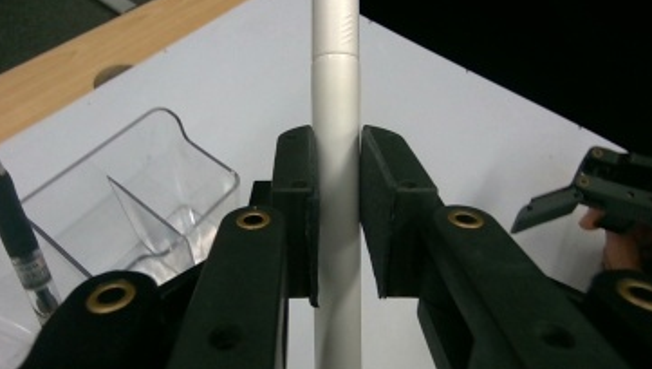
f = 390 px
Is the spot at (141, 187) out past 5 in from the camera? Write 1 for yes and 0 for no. 1
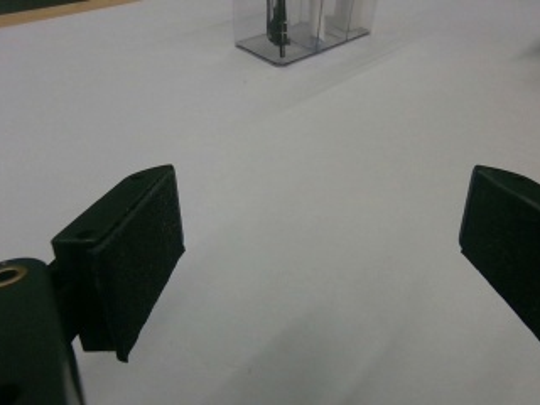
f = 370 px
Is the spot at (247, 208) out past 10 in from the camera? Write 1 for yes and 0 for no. 0
